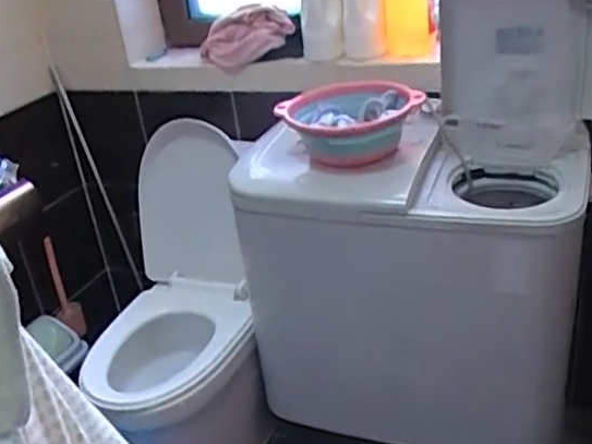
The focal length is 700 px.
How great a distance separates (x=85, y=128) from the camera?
2110 millimetres

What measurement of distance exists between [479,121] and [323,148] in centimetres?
41.4

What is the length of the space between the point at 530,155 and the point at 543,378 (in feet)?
1.94

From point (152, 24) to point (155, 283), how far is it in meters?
0.77

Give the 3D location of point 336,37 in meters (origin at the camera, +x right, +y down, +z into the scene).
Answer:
(0.103, -0.468, 1.768)

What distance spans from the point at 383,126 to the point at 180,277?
0.83 metres

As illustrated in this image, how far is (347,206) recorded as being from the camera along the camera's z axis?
142.4 cm

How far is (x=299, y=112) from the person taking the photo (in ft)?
5.46

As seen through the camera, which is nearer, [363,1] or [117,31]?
[363,1]

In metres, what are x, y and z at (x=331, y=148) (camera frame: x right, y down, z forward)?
(0.075, -0.153, 1.454)

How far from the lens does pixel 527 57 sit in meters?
1.54

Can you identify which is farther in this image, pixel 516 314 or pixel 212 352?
pixel 212 352

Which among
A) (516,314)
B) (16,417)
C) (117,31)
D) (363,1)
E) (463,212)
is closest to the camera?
(16,417)

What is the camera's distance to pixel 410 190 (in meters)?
1.44

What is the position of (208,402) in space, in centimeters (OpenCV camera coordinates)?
(-24.0, 49.6, 192.8)

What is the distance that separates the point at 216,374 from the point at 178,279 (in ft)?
0.96

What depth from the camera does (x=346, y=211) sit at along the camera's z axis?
143.5 centimetres

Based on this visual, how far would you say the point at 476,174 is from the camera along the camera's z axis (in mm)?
1618

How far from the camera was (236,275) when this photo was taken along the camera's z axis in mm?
1853

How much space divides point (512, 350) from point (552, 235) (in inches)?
20.39

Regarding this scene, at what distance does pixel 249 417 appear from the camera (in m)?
1.90

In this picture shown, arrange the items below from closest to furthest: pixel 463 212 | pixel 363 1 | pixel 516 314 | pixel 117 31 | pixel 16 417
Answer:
pixel 16 417
pixel 463 212
pixel 516 314
pixel 363 1
pixel 117 31
